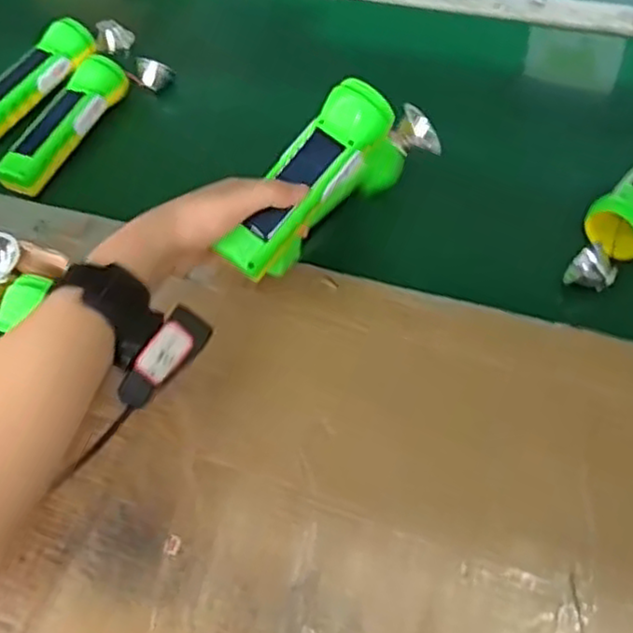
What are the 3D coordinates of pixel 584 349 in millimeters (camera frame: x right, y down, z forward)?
(202, 24, 511)

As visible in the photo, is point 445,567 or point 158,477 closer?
point 445,567

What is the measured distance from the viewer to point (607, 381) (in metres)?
0.50

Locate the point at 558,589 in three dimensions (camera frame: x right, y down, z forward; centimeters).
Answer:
(15.1, 16.7, 43.8)

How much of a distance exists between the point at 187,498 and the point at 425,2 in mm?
635

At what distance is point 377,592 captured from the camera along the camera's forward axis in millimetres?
452

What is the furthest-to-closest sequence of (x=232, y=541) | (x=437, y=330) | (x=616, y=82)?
(x=616, y=82), (x=437, y=330), (x=232, y=541)

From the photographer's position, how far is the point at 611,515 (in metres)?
0.46

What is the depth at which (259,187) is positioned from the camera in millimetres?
480

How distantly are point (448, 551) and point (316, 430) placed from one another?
0.409ft

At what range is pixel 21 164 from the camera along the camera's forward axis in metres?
0.66

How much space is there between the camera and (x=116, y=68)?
2.306ft

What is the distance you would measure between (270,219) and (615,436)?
286mm

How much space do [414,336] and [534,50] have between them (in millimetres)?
538

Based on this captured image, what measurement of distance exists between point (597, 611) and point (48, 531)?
36.0 centimetres

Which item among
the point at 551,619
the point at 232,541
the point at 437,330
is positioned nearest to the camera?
the point at 551,619

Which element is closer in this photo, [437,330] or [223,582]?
[223,582]

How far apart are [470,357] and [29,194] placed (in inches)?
17.33

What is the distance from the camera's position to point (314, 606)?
451 mm

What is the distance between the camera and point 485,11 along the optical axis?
2.492 feet

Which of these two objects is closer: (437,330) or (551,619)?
(551,619)

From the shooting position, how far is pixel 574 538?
0.45m

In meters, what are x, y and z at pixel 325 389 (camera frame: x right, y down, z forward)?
(0.008, 0.056, 0.551)
